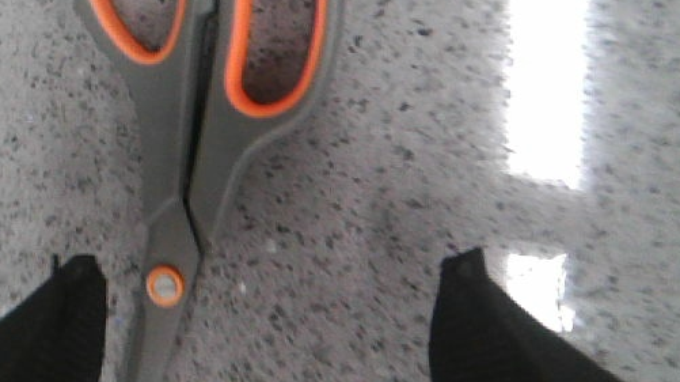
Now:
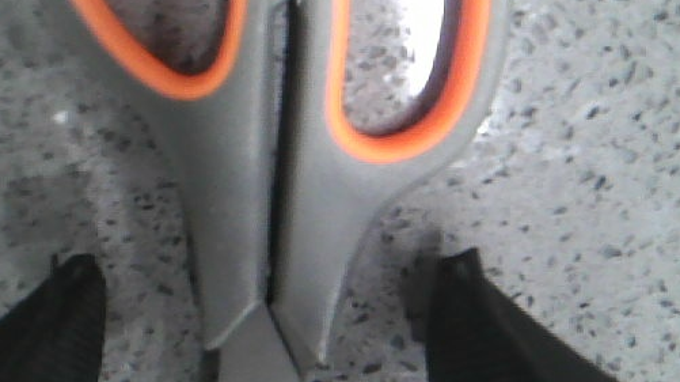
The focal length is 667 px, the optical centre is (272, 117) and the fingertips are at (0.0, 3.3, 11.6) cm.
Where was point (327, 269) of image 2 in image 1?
[220, 183]
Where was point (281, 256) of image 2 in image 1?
[194, 171]
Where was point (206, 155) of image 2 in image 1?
[155, 101]
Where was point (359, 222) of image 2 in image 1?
[242, 155]
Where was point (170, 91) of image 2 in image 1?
[138, 59]
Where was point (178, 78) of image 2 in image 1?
[144, 52]
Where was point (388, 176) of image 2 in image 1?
[263, 128]
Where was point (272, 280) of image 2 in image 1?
[188, 188]
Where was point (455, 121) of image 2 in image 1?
[304, 94]
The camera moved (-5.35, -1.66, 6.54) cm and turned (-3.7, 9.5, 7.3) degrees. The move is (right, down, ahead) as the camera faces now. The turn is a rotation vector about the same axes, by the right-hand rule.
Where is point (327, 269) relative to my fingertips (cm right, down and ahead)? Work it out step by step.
Match in image 1: (220, 183)
Lens distortion: small
With the camera's turn undone = (220, 183) rotated by (3.7, -9.5, -7.3) degrees = (113, 154)
Parallax in x = 113 - 327 = -214 px
Pixels from centre = 113 - 272 = -159 px
Depth = (focal length · move right - pixels from centre · move ahead) / parallax = (667 · (-5.35) - (-159) · 6.54) / (-214) = (-3568.45 - (-1039.86)) / (-214) = -2528.59 / (-214) = 11.8 cm
Right of the camera = (x - centre x) · depth / focal length = (327 - 272) · 11.8 / 667 = 1.0 cm
Down from the camera = (y - centre y) · depth / focal length = (269 - 117) · 11.8 / 667 = 2.7 cm
Offset = (right, down, depth) - fingertips = (1.0, 2.7, 11.8) - (0.0, 3.3, 11.6) = (1.0, -0.6, 0.2) cm
If I closed now, would that point be between the fingertips? yes
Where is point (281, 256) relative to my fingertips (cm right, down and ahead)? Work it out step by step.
Match in image 1: (194, 171)
Lens distortion: small
With the camera's turn undone = (194, 171) rotated by (3.7, -9.5, -7.3) degrees = (84, 146)
Parallax in x = 84 - 281 = -197 px
Pixels from centre = 84 - 272 = -188 px
Depth = (focal length · move right - pixels from centre · move ahead) / parallax = (667 · (-5.35) - (-188) · 6.54) / (-197) = (-3568.45 - (-1229.52)) / (-197) = -2338.93 / (-197) = 11.9 cm
Right of the camera = (x - centre x) · depth / focal length = (281 - 272) · 11.9 / 667 = 0.2 cm
Down from the camera = (y - centre y) · depth / focal length = (256 - 117) · 11.9 / 667 = 2.5 cm
Offset = (right, down, depth) - fingertips = (0.2, 2.5, 11.9) - (0.0, 3.3, 11.6) = (0.2, -0.8, 0.3) cm
If I closed now, would that point be between the fingertips? maybe
